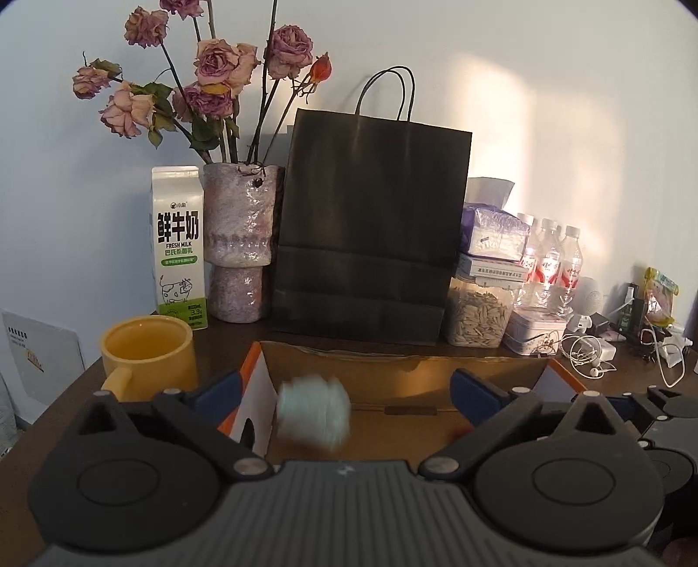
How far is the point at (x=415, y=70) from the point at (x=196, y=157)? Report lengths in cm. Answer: About 41.3 cm.
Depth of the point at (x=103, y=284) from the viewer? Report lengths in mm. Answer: The depth is 571 mm.
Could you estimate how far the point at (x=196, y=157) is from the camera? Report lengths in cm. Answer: The depth is 49.8 cm.
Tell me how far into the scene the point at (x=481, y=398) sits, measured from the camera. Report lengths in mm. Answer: Looks like 109 mm.
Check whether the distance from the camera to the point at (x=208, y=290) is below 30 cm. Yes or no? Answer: No
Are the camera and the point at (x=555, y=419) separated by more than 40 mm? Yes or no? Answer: Yes
